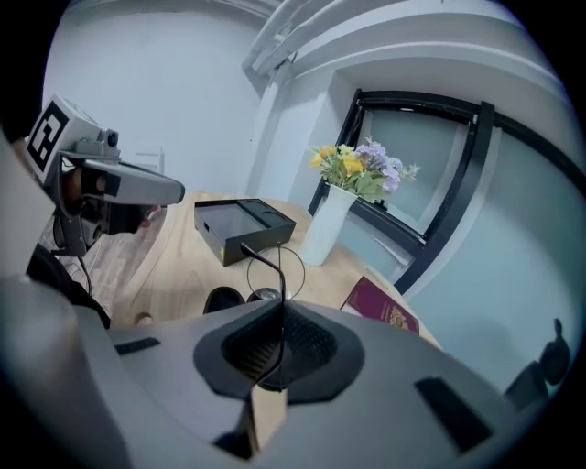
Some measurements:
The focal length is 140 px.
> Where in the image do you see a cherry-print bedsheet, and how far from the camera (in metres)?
The camera can't see the cherry-print bedsheet from here.
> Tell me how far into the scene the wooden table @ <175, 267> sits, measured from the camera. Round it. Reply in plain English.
I'd estimate 0.24 metres.
